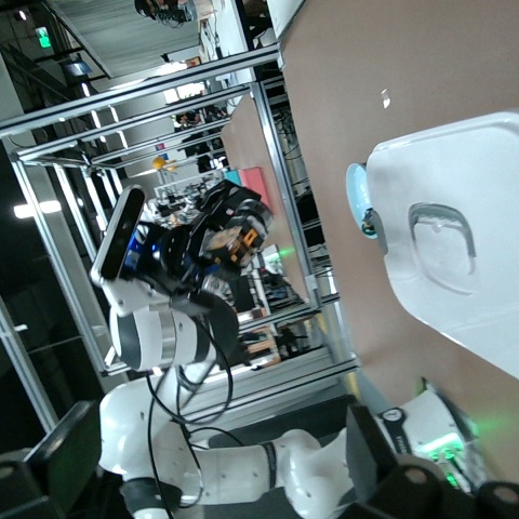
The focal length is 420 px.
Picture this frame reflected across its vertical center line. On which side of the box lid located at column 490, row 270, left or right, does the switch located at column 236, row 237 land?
right
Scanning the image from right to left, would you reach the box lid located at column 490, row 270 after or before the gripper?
before
